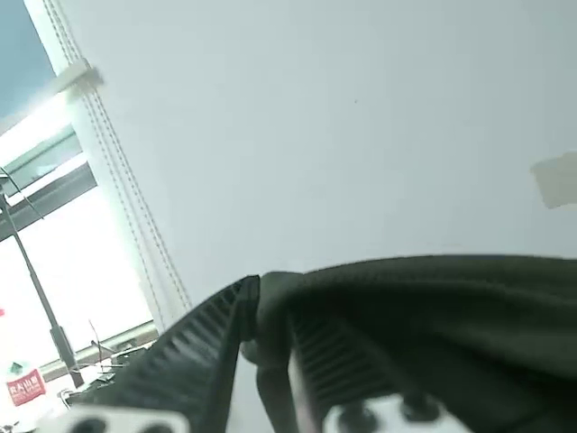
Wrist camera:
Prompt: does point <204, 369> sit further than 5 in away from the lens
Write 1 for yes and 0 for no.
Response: 0

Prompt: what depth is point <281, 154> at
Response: 26.0 in

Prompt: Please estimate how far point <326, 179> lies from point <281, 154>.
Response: 3.3 in

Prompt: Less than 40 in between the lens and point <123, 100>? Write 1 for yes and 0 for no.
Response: 1

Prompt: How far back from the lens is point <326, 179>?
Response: 25.6 in

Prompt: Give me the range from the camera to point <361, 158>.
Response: 25.1 in

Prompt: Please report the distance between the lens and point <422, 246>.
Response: 24.9 in

